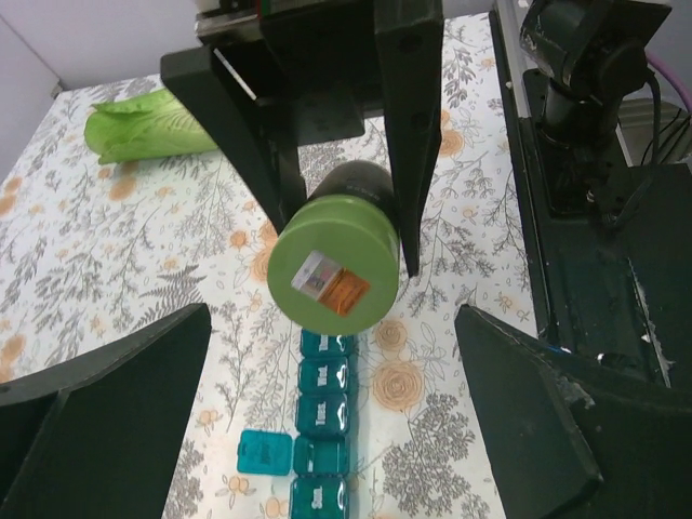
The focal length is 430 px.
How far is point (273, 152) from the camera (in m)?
0.190
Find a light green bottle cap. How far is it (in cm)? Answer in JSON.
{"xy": [332, 280], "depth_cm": 15.7}
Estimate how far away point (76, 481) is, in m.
0.076
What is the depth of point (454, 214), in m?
0.399
